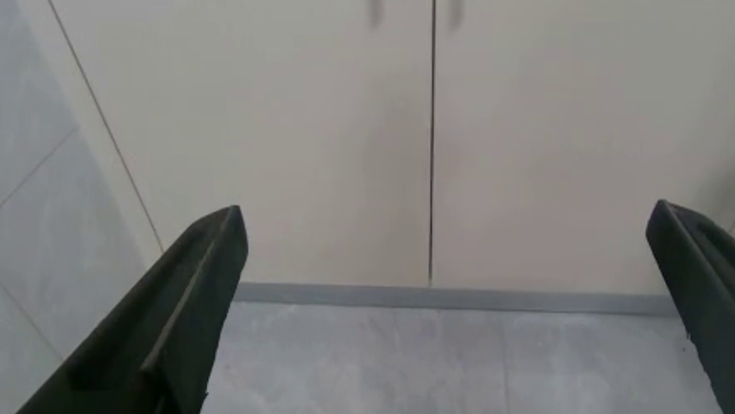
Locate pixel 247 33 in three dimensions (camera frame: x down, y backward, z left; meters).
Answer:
(-0.185, -0.605, 0.128)

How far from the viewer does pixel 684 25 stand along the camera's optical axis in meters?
0.544

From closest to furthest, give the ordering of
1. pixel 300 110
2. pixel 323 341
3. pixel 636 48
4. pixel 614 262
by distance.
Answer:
pixel 636 48, pixel 300 110, pixel 614 262, pixel 323 341

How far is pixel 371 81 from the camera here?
624mm

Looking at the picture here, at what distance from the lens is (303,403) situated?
2.644ft

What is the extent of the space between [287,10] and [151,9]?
145mm

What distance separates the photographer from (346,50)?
1.981ft

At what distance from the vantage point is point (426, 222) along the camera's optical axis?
2.458 ft

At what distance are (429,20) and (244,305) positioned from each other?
0.608 meters

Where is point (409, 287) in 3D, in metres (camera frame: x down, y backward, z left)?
(0.137, -0.889, -0.072)

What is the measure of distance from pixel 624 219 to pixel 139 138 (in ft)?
2.119

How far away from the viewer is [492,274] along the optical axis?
80.1cm

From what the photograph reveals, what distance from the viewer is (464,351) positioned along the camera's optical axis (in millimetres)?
852

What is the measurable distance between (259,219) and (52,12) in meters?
0.333

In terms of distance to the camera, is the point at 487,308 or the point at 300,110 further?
the point at 487,308

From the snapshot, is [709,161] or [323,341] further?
[323,341]

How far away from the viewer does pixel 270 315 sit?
37.12 inches

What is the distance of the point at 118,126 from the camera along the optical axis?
0.694m

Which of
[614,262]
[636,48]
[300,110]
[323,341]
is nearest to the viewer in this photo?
[636,48]

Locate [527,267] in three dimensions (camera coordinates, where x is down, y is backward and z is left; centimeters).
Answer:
(9.2, -78.4, -24.0)

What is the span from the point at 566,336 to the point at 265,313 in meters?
0.518

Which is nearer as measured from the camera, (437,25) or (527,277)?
(437,25)

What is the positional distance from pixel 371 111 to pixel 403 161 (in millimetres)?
78
